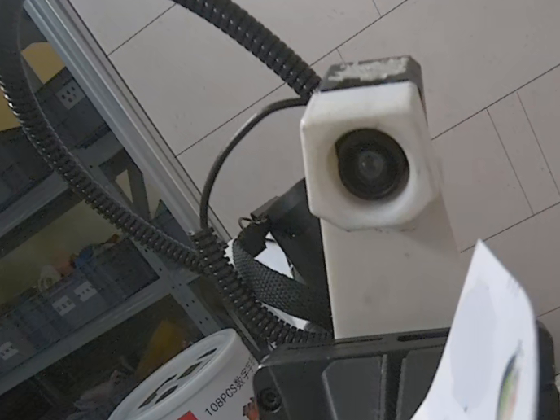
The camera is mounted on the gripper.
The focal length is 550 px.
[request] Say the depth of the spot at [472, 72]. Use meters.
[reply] 0.615 m
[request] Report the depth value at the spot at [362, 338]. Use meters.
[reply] 0.187 m
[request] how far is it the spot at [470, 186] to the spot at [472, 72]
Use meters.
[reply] 0.122 m
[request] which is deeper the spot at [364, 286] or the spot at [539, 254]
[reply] the spot at [539, 254]
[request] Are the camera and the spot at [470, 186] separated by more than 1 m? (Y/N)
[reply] N
